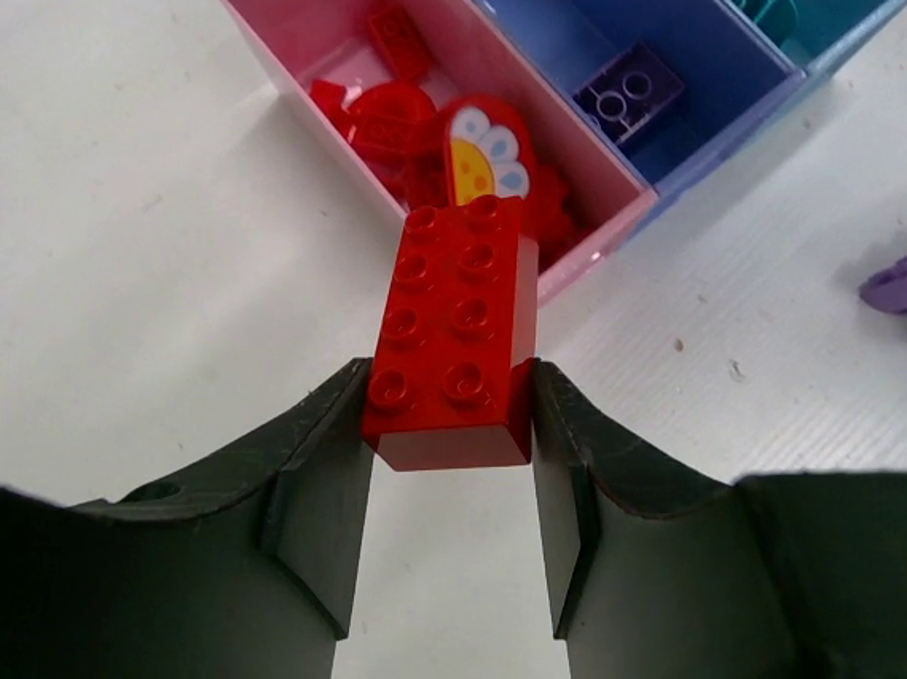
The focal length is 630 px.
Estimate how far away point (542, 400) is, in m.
0.115
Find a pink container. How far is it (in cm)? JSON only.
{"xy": [302, 10], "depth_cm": 26.5}
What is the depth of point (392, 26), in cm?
29.0
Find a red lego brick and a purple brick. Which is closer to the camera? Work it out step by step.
Red lego brick: at (450, 372), depth ~ 12.4 cm
Purple brick: at (635, 88), depth ~ 28.2 cm
Depths: 12.4 < 28.2
Closer: red lego brick
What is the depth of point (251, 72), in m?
0.307
